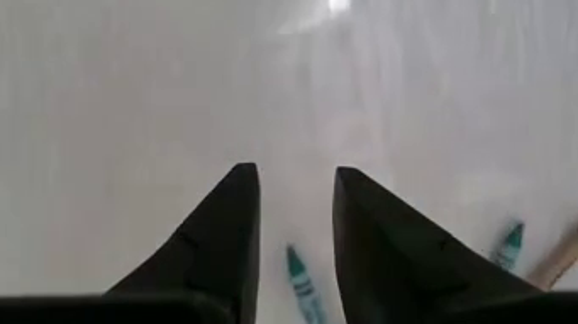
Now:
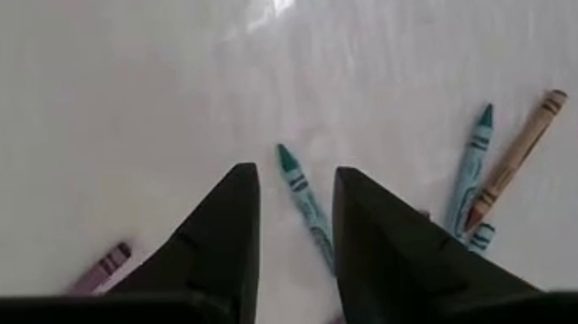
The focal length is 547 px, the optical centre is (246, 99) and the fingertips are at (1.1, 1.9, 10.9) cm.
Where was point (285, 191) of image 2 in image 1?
[292, 297]
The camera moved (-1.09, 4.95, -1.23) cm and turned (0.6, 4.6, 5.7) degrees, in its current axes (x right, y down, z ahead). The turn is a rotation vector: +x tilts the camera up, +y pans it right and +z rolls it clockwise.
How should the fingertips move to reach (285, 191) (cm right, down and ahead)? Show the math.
Same point in image 1: (292, 297)
Lens distortion: small
Corrected for the turn = (292, 297) rotated by (-0.6, -4.6, -5.7) degrees = (268, 299)
Disparity in y = 299 − 191 = 108 px
Pixels from centre = 299 − 99 = 200 px
Depth = (focal length × move down − pixels from centre × move ahead) / disparity = (547 × 4.95 − 200 × (-1.23)) / 108 = (2707.65 − (-246)) / 108 = 2953.65 / 108 = 27.3 cm
Right of the camera = (x − centre x) × depth / focal length = (285 − 246) × 27.3 / 547 = 1.9 cm
Down from the camera = (y − centre y) × depth / focal length = (191 − 99) × 27.3 / 547 = 4.6 cm
Offset = (right, down, depth) − fingertips = (1.9, 4.6, 27.3) − (1.1, 1.9, 10.9) = (0.8, 2.7, 16.4) cm
Would closing now pinch that exact spot? no
